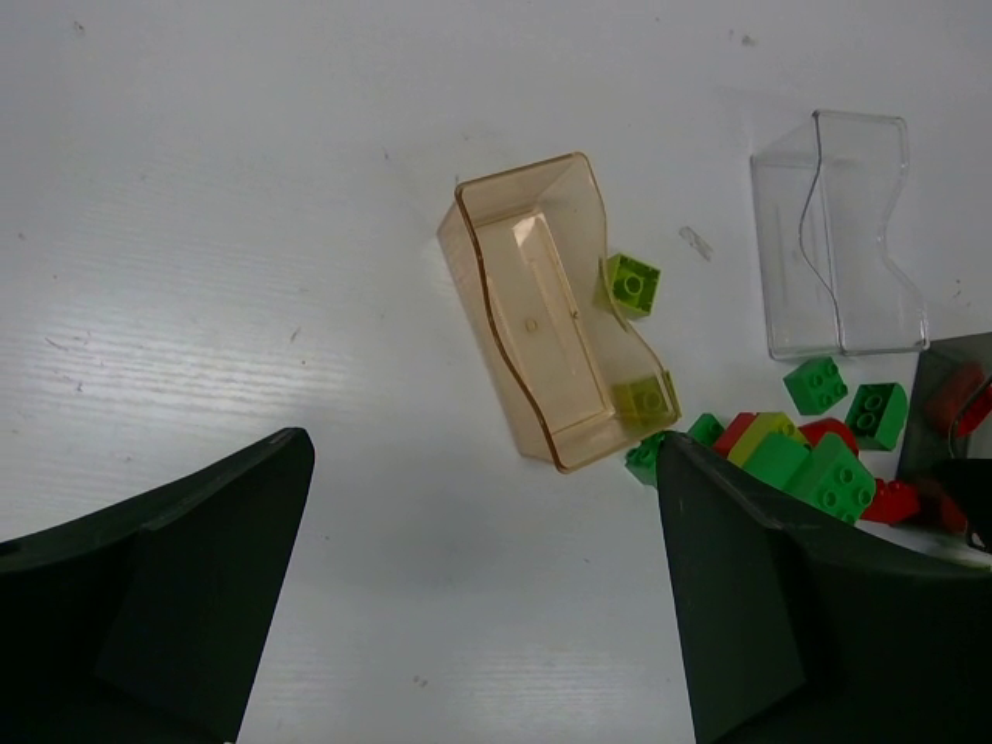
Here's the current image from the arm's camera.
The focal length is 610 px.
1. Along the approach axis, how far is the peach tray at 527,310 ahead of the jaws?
Roughly 19.5 cm.
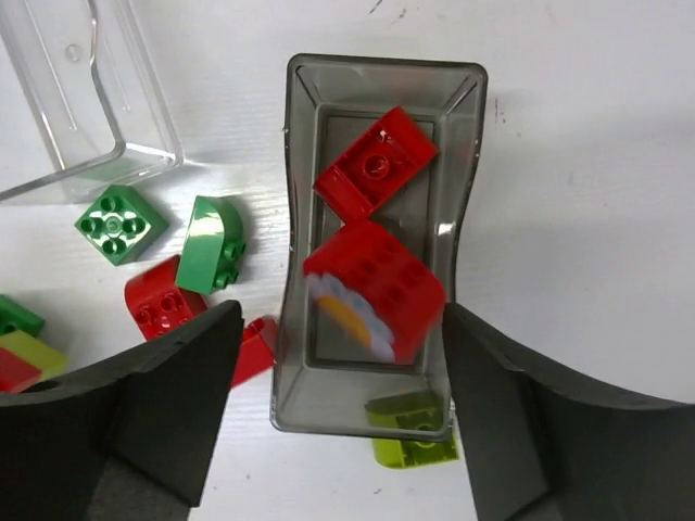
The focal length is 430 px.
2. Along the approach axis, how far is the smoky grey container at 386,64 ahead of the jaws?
Roughly 8.7 cm.
